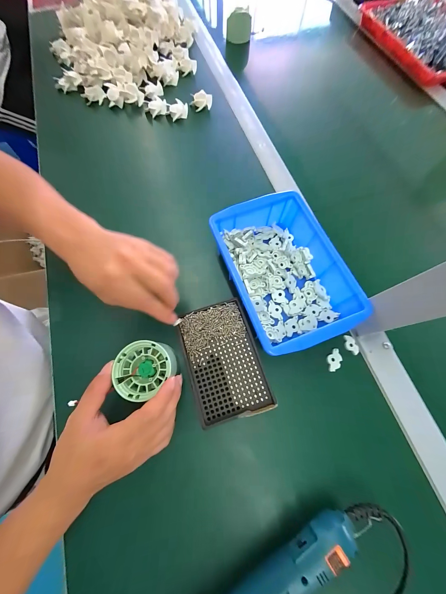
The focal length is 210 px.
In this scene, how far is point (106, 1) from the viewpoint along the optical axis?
0.493m

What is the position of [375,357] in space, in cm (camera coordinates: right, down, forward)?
(20.3, 8.1, 27.7)

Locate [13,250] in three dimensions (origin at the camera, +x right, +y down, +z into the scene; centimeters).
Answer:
(-101.9, -22.5, 102.6)

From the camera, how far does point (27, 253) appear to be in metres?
1.051

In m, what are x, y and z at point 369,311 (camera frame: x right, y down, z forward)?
(0.169, 0.017, 0.239)

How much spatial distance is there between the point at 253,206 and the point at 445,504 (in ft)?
1.359

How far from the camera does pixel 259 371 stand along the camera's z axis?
0.262 metres

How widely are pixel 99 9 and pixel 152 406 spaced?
888 millimetres

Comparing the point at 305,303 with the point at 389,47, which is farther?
the point at 389,47

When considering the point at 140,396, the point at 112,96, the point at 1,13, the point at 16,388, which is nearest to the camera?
the point at 140,396

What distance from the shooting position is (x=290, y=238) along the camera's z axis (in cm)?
33.0

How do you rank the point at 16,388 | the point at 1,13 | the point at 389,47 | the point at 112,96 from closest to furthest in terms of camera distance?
1. the point at 16,388
2. the point at 112,96
3. the point at 389,47
4. the point at 1,13

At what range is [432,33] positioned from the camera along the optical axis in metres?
0.459

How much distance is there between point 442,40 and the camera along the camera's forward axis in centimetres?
44.7

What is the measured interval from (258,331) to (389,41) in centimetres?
76.8

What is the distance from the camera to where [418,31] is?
46.8cm

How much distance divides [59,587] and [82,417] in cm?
172.4

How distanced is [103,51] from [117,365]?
707 mm

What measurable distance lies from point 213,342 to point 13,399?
0.803 feet

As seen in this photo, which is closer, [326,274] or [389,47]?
[326,274]

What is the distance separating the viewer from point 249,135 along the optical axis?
43.4 centimetres

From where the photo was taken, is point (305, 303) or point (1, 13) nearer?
point (305, 303)

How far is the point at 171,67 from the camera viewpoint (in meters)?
0.498
